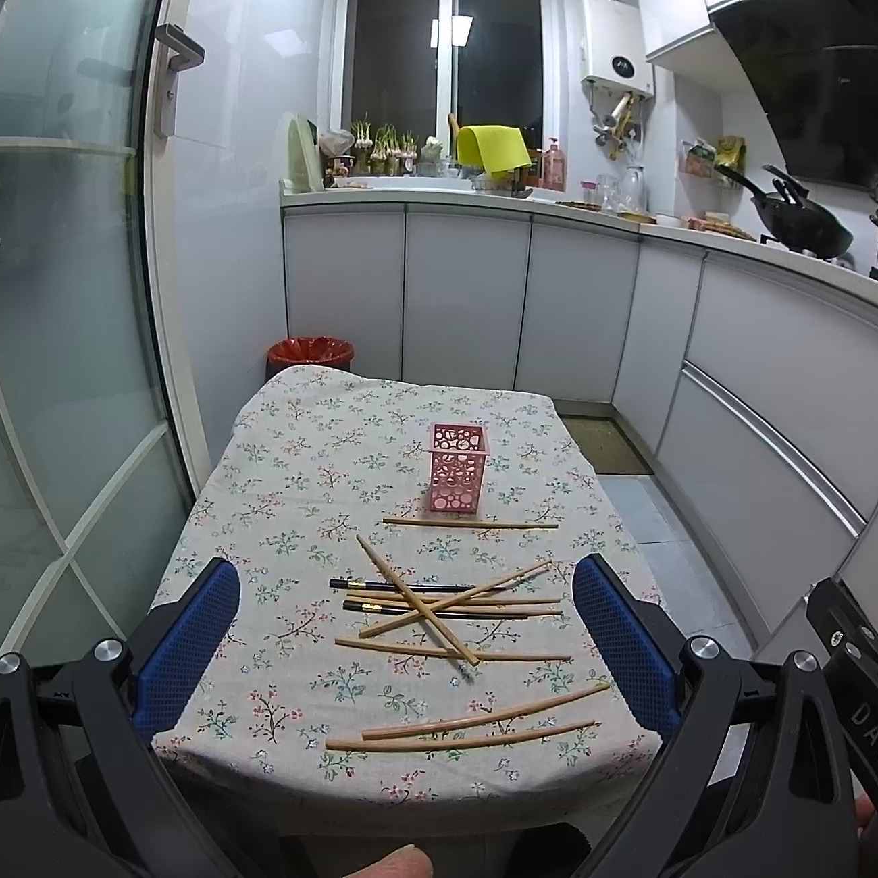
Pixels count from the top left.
(1) open gripper how much for the pink holder?
Solution: Looks like 2.7 inches.
(2) Please estimate the real-world length of the pink holder, taking its longest visible dimension.
Solution: About 4.9 inches, I think.
(3) Need depth of the pink holder from the camera.
Solution: I'd say 20.6 inches.
(4) How far away from the viewer does the table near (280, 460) sit?
Solution: Depth: 25.6 inches.
